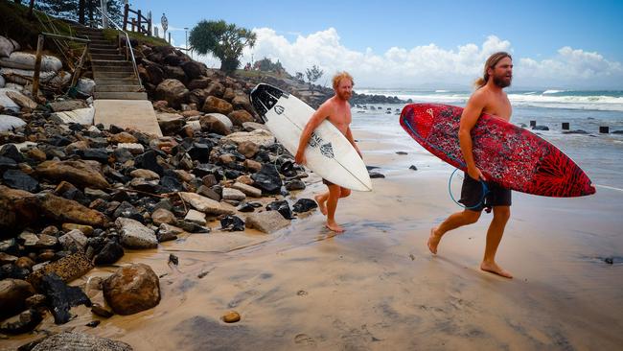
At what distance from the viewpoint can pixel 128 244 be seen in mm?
3537

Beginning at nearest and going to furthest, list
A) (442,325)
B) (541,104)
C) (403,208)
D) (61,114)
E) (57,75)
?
(442,325)
(403,208)
(61,114)
(57,75)
(541,104)

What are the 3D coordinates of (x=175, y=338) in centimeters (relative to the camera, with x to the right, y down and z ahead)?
(-83, 100, 223)

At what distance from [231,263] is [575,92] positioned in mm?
66160

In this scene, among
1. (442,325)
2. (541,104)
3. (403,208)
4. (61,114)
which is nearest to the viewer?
(442,325)

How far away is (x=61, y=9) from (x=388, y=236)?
1494 inches

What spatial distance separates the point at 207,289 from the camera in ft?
9.37

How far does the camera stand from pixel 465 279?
3.07 meters

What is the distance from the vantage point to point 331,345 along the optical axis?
7.13ft

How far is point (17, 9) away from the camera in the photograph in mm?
15148

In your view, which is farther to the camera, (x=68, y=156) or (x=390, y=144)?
(x=390, y=144)

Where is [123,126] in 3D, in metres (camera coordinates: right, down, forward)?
(-4.69, -1.23, 9.05)

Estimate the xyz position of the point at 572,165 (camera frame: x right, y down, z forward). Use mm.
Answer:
(2317, -89, 3223)

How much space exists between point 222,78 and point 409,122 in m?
19.7

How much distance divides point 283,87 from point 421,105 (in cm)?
4518

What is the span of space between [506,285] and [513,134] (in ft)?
4.32

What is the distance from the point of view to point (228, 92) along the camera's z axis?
1512 cm

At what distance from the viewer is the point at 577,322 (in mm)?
2518

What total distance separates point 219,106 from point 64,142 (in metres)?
6.96

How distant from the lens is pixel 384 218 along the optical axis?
4.95 m

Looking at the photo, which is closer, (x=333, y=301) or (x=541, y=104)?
(x=333, y=301)

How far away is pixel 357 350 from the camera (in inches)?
84.0

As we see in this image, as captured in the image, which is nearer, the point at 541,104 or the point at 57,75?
the point at 57,75
